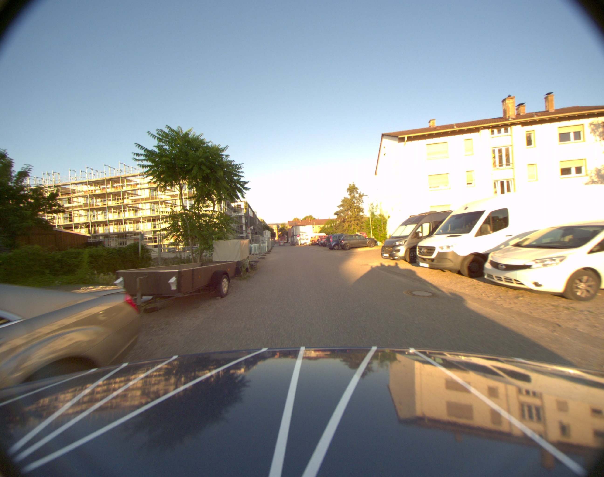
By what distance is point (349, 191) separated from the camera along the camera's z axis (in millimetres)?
70971

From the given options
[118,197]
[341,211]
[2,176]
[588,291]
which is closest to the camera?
[588,291]

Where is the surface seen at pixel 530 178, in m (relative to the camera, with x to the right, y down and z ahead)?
(18.96, -5.25, 17.73)

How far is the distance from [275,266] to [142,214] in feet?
104

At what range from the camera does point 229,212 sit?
40.2 metres

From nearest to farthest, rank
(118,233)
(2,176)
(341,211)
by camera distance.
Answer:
(2,176) → (118,233) → (341,211)

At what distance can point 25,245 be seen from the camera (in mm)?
8292

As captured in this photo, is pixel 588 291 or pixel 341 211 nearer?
pixel 588 291

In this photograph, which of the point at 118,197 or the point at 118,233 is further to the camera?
the point at 118,197

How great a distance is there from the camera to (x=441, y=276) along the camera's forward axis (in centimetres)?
781

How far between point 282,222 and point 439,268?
5586 centimetres

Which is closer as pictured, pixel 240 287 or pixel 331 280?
pixel 240 287

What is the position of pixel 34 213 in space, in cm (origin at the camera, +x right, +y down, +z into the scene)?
(-977, -99, 771)

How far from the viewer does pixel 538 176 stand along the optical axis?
17536 millimetres

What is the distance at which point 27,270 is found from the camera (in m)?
5.38

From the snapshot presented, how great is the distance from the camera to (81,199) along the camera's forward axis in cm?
3531

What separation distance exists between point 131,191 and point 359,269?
1542 inches

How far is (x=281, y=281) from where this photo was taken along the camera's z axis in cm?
854

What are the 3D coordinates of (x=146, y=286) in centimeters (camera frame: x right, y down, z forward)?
(-303, 88, 412)

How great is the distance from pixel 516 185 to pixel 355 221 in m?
54.1

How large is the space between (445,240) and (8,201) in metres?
14.9

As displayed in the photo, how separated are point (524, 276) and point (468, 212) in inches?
137

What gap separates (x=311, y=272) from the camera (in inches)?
416
